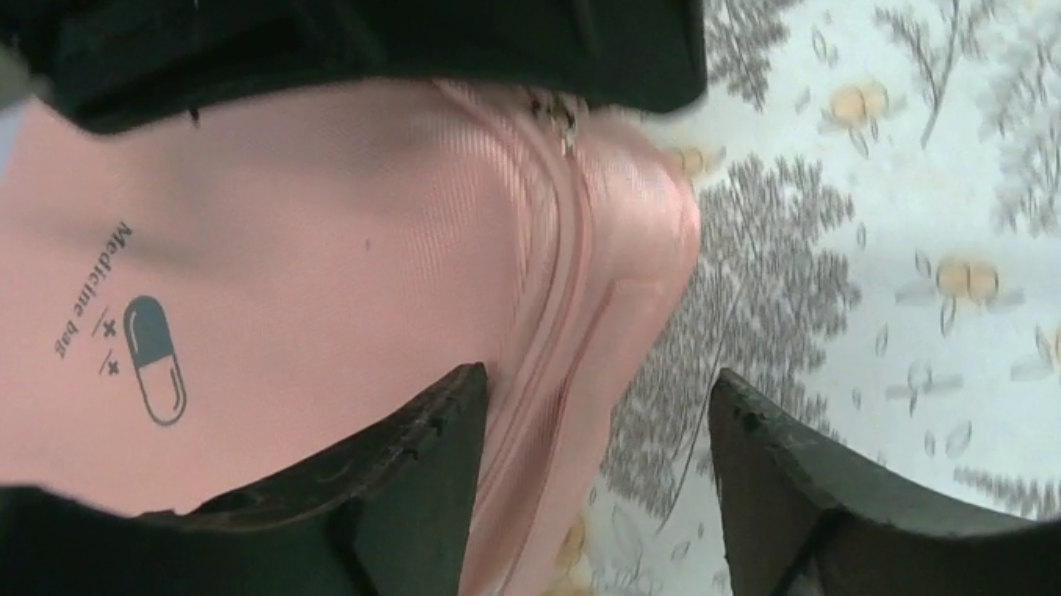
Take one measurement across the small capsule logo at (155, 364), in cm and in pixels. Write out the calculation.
Actual size: about 3.8 cm
Opposite edges: (139, 298), (171, 424)
Size in pixels = sqrt((171 - 139)^2 + (424 - 298)^2) = 130 px
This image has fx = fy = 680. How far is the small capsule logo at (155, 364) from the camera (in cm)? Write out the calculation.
Depth = focal length * actual size / size in pixels = 680 * 3.8 / 130 = 19.9 cm
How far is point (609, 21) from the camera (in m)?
0.127
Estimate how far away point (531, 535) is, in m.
0.175
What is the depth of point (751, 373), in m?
0.224
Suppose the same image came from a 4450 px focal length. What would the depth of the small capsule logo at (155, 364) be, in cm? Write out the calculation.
Depth = focal length * actual size / size in pixels = 4450 * 3.8 / 130 = 130.1 cm
